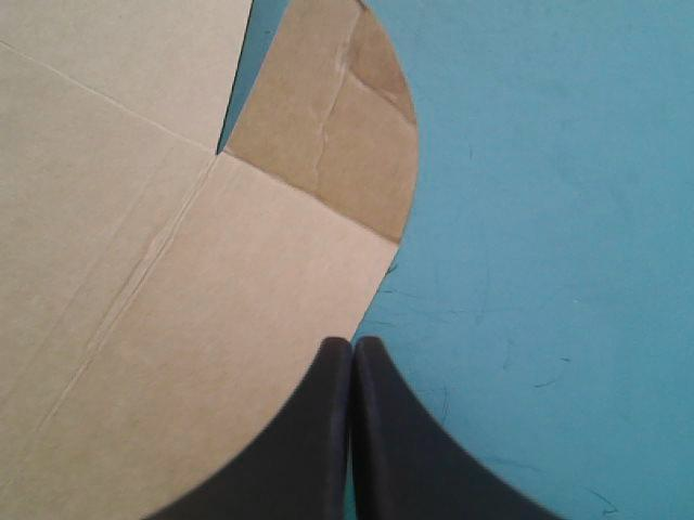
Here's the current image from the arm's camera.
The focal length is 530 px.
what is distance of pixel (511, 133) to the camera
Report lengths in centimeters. Pixel (511, 133) sits about 26.8 centimeters away.
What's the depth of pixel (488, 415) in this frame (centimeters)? It's roughly 23.6 centimeters from the lens.
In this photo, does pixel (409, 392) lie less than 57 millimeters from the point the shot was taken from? no
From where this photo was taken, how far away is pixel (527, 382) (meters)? It's about 0.240 meters away.
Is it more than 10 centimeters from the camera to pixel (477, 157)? yes
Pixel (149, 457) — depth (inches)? Depth: 8.5 inches.
